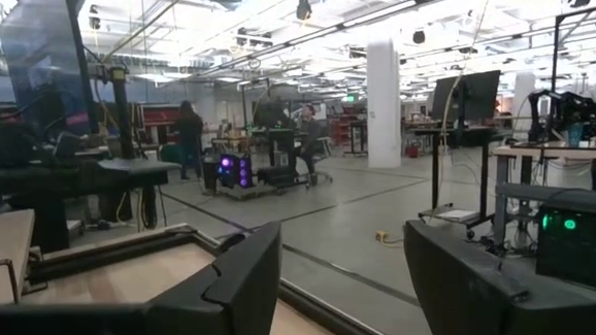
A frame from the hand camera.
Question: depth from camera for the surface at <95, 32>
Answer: Estimated at 442cm.

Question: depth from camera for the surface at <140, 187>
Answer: Estimated at 114cm.

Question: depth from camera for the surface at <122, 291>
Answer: Estimated at 58cm.

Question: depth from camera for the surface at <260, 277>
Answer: Estimated at 8cm.

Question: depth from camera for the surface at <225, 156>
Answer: Estimated at 489cm.

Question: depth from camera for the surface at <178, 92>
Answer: Estimated at 528cm.

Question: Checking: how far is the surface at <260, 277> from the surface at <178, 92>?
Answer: My estimate is 564cm.

